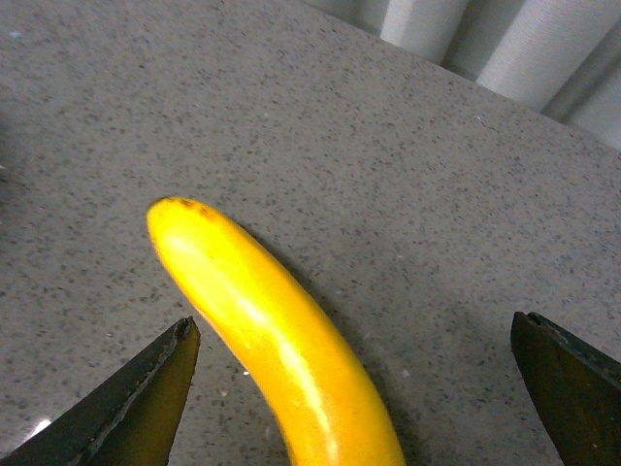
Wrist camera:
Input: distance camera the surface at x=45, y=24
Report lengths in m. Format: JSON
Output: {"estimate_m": 0.25}
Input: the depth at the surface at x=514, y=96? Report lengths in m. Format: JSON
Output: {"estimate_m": 0.24}
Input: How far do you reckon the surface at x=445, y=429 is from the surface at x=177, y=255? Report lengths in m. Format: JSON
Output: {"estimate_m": 0.13}
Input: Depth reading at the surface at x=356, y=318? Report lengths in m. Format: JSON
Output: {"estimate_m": 0.18}
